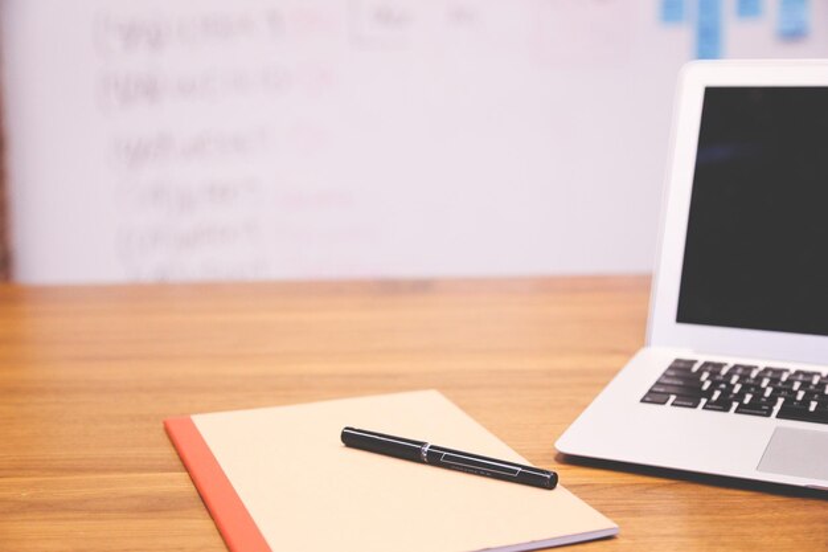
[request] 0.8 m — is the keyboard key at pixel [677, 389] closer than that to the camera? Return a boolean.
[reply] false
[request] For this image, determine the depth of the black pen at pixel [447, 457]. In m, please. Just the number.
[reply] 0.918
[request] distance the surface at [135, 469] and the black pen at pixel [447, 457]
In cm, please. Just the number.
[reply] 20.2
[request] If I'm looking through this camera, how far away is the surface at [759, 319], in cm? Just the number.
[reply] 110.9
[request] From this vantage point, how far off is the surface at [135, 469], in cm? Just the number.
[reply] 94.6
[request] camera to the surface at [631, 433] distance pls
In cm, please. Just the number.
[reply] 95.8
